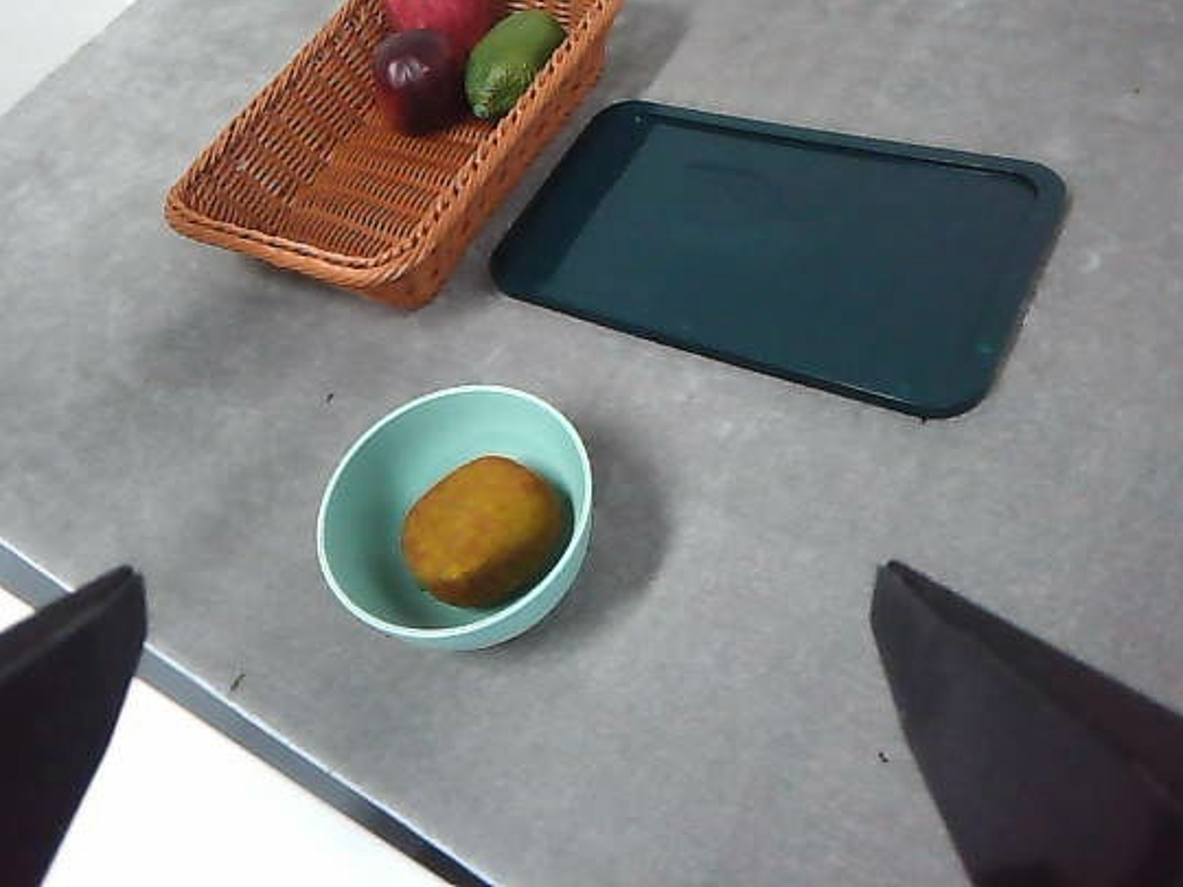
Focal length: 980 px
Could you estimate how far the dark grey table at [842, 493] is from the camera?
Estimated at 0.428 meters.
In terms of distance to the camera, which is greater: the orange fruit or the dark red-purple fruit at [419, 73]?
I'd go with the dark red-purple fruit.
Let me know the length of the green fruit at [513, 60].
It's 0.076 meters long.
Estimate the actual length of the dark green rectangular tray.
Roughly 0.269 meters at its longest.
What is the direct line distance between the brown wicker basket at [371, 163] and the dark green rectangular tray at [780, 248]?
0.274 meters
Please compare the dark green rectangular tray and the brown wicker basket and say which is nearer to the camera.
The dark green rectangular tray, it seems.
